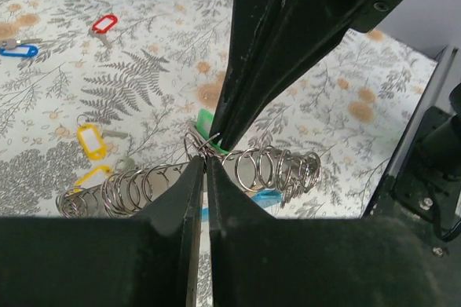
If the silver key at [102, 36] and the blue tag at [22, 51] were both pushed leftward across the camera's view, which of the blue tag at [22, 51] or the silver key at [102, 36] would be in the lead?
the blue tag
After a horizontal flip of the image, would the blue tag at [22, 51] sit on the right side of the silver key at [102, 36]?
yes
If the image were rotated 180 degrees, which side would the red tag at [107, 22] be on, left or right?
right
